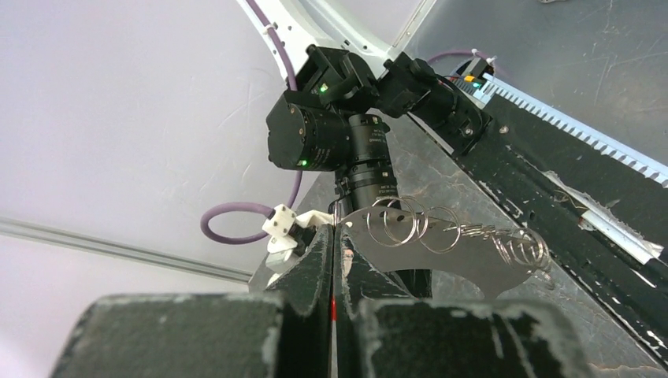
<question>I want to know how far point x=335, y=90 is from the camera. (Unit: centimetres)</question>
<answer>33.8 cm</answer>
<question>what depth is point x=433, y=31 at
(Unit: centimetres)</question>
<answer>68.9 cm</answer>
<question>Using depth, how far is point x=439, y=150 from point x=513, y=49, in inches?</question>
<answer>7.1 in</answer>
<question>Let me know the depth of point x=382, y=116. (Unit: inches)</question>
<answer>29.0 in</answer>
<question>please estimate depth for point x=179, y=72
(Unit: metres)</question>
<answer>0.717 m</answer>
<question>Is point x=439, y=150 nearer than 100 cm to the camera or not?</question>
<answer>yes</answer>
